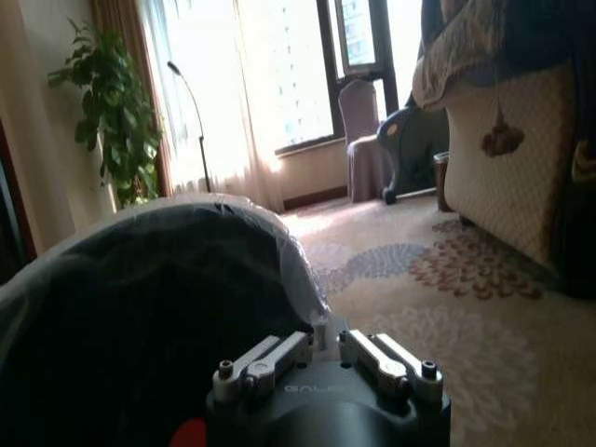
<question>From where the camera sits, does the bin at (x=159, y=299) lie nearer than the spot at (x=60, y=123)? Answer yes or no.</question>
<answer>yes</answer>
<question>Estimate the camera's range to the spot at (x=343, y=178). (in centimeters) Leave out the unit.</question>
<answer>315.9</answer>
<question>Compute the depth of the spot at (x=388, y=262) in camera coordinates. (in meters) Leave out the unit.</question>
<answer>1.281</answer>
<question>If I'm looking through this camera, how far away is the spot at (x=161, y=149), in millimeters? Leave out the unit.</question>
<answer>3138</answer>
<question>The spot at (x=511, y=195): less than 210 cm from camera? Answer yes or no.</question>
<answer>yes</answer>
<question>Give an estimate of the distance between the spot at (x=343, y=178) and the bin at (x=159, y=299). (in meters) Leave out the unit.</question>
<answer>3.017</answer>
